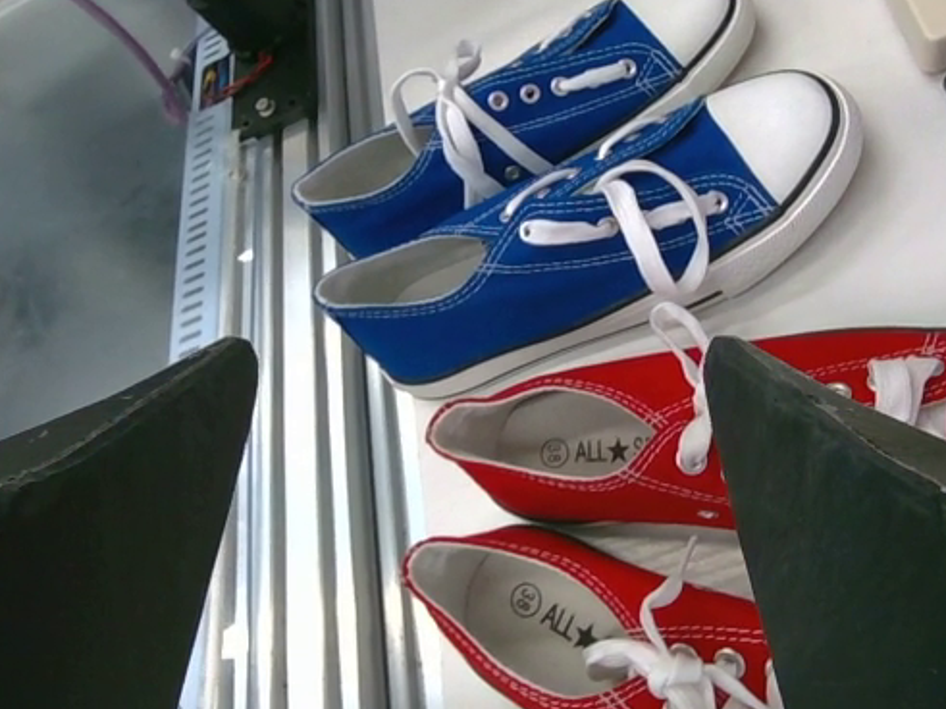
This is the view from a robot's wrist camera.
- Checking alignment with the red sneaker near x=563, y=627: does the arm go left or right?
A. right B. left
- A
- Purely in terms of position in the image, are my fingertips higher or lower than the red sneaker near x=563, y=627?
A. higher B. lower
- A
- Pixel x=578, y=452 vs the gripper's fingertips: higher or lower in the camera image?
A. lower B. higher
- A
